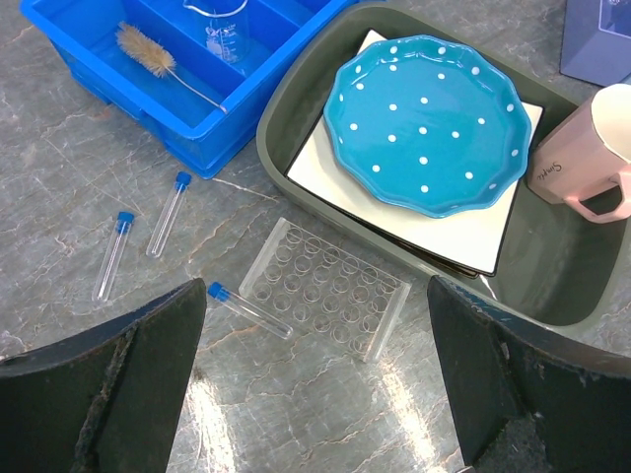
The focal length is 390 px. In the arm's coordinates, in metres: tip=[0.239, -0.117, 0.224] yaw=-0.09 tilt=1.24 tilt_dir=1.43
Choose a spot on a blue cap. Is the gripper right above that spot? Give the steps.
Blue cap: at (218, 291)
Where the gripper would land: (290, 341)
Gap right in the image ≈ -0.066 m
Gap up in the image ≈ 0.041 m
Image right, in the arm's axes = (cos(yaw), sin(yaw)) = (cos(-0.09), sin(-0.09)) = (0.996, -0.090)
Image up, in the arm's axes = (-sin(yaw), cos(yaw)) = (0.090, 0.996)
Move = gap right × image right + gap up × image up = -0.066 × (0.996, -0.090) + 0.041 × (0.090, 0.996) = (-0.062, 0.047) m
Target = tip + move = (0.239, -0.117) + (-0.062, 0.047) = (0.177, -0.070) m
Distance to move = √((-0.062)² + 0.047²) = 0.078 m
Lined up (within 0.02 m)? 0.078 ≥ 0.02, so no
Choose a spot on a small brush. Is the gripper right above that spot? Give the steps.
Small brush: at (141, 48)
Where the gripper would land: (290, 341)
Gap right in the image ≈ -0.155 m
Gap up in the image ≈ 0.274 m
Image right, in the arm's axes = (cos(yaw), sin(yaw)) = (cos(-0.09), sin(-0.09)) = (0.996, -0.090)
Image up, in the arm's axes = (-sin(yaw), cos(yaw)) = (0.090, 0.996)
Move = gap right × image right + gap up × image up = -0.155 × (0.996, -0.090) + 0.274 × (0.090, 0.996) = (-0.130, 0.287) m
Target = tip + move = (0.239, -0.117) + (-0.130, 0.287) = (0.109, 0.170) m
Distance to move = √((-0.130)² + 0.287²) = 0.315 m
Lined up (within 0.02 m)? 0.315 ≥ 0.02, so no
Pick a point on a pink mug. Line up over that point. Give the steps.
Pink mug: at (582, 160)
Where the gripper would land: (290, 341)
Gap right in the image ≈ 0.257 m
Gap up in the image ≈ 0.152 m
Image right, in the arm's axes = (cos(yaw), sin(yaw)) = (cos(-0.09), sin(-0.09)) = (0.996, -0.090)
Image up, in the arm's axes = (-sin(yaw), cos(yaw)) = (0.090, 0.996)
Move = gap right × image right + gap up × image up = 0.257 × (0.996, -0.090) + 0.152 × (0.090, 0.996) = (0.270, 0.128) m
Target = tip + move = (0.239, -0.117) + (0.270, 0.128) = (0.509, 0.011) m
Distance to move = √(0.270² + 0.128²) = 0.299 m
Lined up before the move (within 0.02 m)? 0.299 ≥ 0.02, so no
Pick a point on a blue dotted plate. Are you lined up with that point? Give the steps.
Blue dotted plate: at (428, 123)
Where the gripper would land: (290, 341)
Gap right in the image ≈ 0.128 m
Gap up in the image ≈ 0.202 m
Image right, in the arm's axes = (cos(yaw), sin(yaw)) = (cos(-0.09), sin(-0.09)) = (0.996, -0.090)
Image up, in the arm's axes = (-sin(yaw), cos(yaw)) = (0.090, 0.996)
Move = gap right × image right + gap up × image up = 0.128 × (0.996, -0.090) + 0.202 × (0.090, 0.996) = (0.146, 0.190) m
Target = tip + move = (0.239, -0.117) + (0.146, 0.190) = (0.385, 0.073) m
Distance to move = √(0.146² + 0.190²) = 0.240 m
Lined up (within 0.02 m)? 0.240 ≥ 0.02, so no
